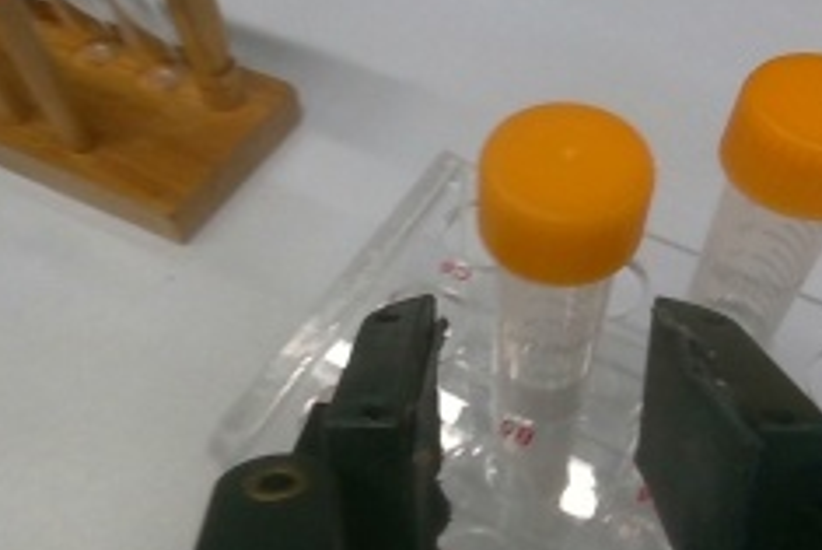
If the orange-capped tube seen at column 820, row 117 slides left in the image, does the sideways gap between it and the orange cap seen at column 564, row 159 get smaller?
yes
If the column index for the orange-capped tube were accidentally copied from the orange cap seen at column 564, row 159, would it be too large or too small, with columns numbered left to right?
too small
